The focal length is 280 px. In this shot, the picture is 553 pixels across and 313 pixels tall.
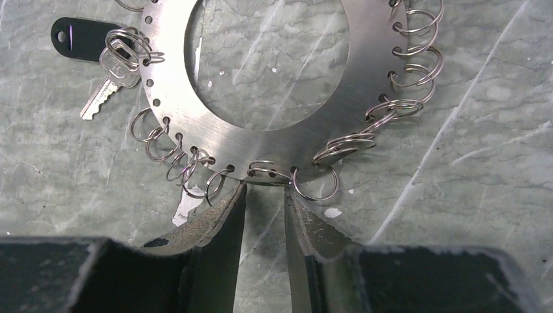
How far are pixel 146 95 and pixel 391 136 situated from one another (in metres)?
0.137

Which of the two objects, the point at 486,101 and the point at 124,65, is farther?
the point at 124,65

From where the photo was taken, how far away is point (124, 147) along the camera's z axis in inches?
6.58

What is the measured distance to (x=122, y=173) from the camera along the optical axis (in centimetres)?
16.9

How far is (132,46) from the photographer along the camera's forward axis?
0.522 feet

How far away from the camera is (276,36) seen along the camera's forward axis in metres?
0.147

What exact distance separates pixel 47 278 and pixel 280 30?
0.469 ft

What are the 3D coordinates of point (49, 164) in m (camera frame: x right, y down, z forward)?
(-0.143, 0.004, 0.177)

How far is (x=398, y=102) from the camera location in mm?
136

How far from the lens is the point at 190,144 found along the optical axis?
15.6 cm

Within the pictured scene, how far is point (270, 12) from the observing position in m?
0.146

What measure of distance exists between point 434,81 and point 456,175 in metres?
0.047

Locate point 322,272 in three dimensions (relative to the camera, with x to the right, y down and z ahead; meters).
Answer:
(0.008, 0.018, 0.045)

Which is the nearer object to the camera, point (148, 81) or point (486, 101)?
point (486, 101)

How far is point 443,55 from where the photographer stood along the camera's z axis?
0.442 ft

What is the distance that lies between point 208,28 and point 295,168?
89 mm

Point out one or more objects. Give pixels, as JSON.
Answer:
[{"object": "keyring", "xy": [273, 140]}]
